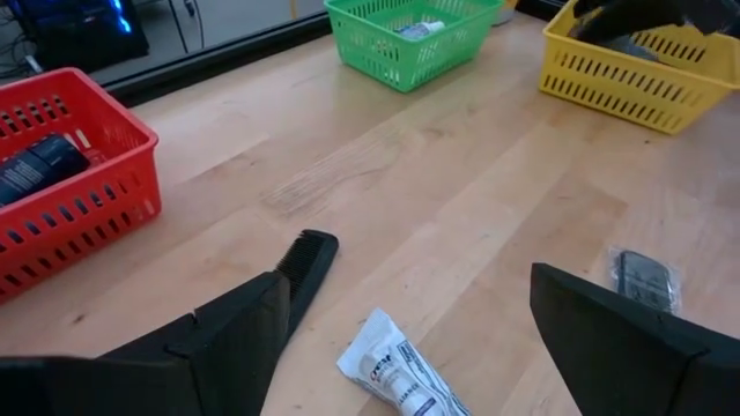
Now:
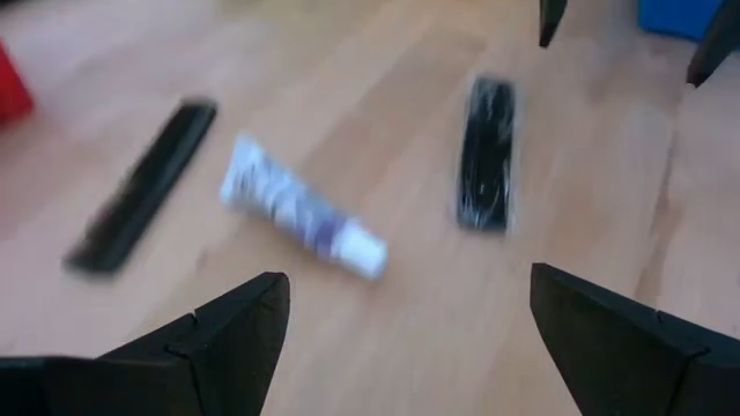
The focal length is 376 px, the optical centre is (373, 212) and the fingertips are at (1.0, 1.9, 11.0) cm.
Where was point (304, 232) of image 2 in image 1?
out of view
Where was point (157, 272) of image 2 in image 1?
out of view
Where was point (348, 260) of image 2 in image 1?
out of view
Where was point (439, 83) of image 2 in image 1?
[577, 253]
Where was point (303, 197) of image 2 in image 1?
[445, 403]
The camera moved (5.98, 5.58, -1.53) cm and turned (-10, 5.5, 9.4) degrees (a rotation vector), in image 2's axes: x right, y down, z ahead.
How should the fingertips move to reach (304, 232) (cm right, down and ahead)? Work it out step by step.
Match in image 1: out of view, so can't triangulate
Depth by eye: about 17.5 cm
Right of the camera = (x - centre x) * depth / focal length = (304 - 373) * 17.5 / 376 = -3.2 cm
Down from the camera = (y - centre y) * depth / focal length = (232 - 212) * 17.5 / 376 = 0.9 cm
Offset = (right, down, depth) - fingertips = (-3.2, 0.9, 17.5) - (1.0, 1.9, 11.0) = (-4.2, -1.0, 6.5) cm
Between the fingers? no
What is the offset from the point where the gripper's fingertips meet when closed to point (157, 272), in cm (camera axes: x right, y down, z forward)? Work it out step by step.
Match in image 1: out of view, so can't triangulate
Depth by eye: about 18.3 cm
Right of the camera = (x - centre x) * depth / focal length = (157 - 373) * 18.3 / 376 = -10.5 cm
Down from the camera = (y - centre y) * depth / focal length = (272 - 212) * 18.3 / 376 = 2.9 cm
Offset = (right, down, depth) - fingertips = (-10.5, 2.9, 18.3) - (1.0, 1.9, 11.0) = (-11.5, 1.0, 7.3) cm
Between the fingers? no
